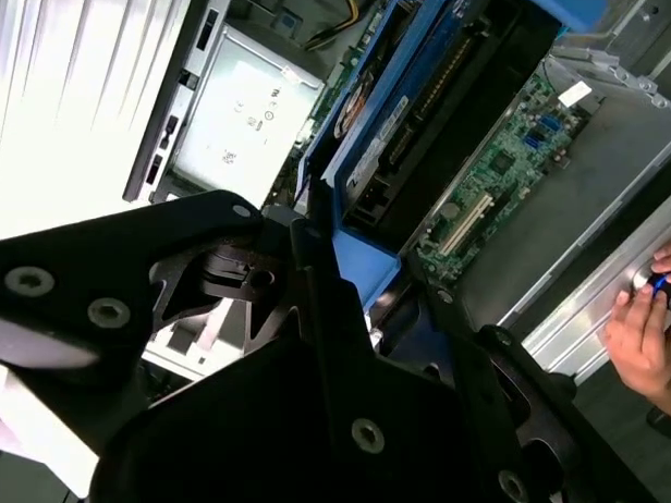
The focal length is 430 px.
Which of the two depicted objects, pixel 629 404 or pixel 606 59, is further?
pixel 629 404

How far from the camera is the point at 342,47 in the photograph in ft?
1.405

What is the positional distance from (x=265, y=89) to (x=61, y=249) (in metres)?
0.266

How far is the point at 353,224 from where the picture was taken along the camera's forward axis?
129 mm

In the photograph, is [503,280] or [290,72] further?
[503,280]

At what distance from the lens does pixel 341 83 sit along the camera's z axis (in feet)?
1.439

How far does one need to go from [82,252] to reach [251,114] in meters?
0.267

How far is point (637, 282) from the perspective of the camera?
539mm

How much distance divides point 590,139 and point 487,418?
1.427 feet

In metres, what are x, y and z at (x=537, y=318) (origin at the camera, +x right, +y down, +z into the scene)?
(0.174, 0.058, 0.372)

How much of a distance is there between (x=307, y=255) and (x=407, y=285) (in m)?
0.041

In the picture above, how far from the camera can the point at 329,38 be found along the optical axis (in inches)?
16.04

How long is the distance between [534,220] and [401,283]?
36.0 cm

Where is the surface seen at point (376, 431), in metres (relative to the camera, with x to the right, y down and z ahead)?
(0.006, 0.028, 0.067)

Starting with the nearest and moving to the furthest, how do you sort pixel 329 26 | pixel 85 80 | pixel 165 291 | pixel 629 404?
pixel 165 291 < pixel 85 80 < pixel 329 26 < pixel 629 404

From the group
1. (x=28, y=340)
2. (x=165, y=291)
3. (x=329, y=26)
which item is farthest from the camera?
(x=329, y=26)

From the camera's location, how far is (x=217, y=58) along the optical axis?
0.301 meters

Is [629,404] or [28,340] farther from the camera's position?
[629,404]

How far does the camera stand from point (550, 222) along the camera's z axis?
40.7cm

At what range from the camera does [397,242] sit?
130 mm

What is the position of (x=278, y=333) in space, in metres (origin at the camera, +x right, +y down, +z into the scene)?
(-0.013, 0.018, 0.097)

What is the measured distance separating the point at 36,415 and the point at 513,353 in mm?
105

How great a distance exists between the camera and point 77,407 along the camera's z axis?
0.062 meters
